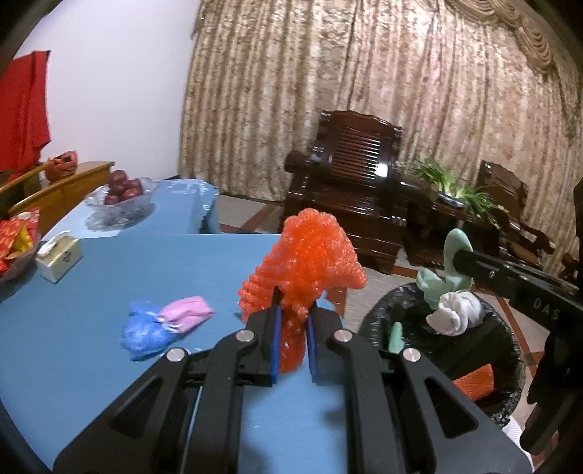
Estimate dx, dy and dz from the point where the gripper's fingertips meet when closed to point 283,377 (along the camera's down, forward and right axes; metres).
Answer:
(0.145, 0.121, -0.013)

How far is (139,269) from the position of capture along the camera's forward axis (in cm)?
38.3

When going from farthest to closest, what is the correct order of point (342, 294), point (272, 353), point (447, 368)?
point (342, 294) → point (447, 368) → point (272, 353)

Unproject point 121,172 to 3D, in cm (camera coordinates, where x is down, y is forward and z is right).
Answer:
(-20.2, 50.7, -51.6)

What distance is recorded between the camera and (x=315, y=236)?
0.11 m

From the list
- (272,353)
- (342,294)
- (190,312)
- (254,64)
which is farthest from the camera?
(254,64)

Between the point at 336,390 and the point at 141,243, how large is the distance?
0.51 m

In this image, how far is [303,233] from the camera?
0.11 metres

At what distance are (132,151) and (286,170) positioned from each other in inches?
58.68

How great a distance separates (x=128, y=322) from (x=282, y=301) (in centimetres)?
27.5

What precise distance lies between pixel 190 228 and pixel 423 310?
63.2 centimetres

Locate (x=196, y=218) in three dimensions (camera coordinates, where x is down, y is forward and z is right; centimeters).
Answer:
(-7.4, 74.1, -34.1)

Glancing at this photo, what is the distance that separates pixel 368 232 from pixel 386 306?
1.02 meters

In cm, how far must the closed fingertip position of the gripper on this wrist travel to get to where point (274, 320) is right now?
4.6

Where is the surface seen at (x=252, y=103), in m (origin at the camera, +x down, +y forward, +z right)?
(-1.337, 1.890, -0.404)

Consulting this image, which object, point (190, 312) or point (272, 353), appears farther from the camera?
point (190, 312)

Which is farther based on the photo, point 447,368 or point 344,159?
point 344,159

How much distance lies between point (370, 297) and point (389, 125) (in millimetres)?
1381

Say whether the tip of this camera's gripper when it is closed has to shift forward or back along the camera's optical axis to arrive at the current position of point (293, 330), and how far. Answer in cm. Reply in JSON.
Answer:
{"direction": "back", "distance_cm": 2.6}

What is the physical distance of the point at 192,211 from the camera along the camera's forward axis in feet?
2.22

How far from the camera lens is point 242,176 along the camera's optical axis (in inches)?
88.15

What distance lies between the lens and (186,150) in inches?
87.27

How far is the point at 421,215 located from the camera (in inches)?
59.30

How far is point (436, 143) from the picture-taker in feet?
5.17

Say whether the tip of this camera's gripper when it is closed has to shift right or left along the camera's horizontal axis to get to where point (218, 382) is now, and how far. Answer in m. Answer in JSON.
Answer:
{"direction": "left", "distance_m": 0.021}

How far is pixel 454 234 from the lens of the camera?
0.14 m

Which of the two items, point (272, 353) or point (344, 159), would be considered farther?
point (344, 159)
